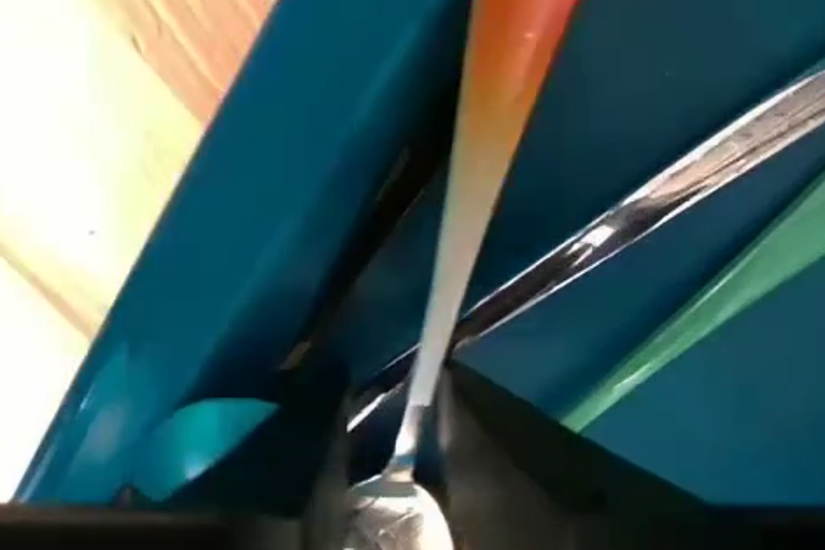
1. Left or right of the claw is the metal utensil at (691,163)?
right
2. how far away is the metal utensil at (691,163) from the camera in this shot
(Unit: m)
0.098 metres
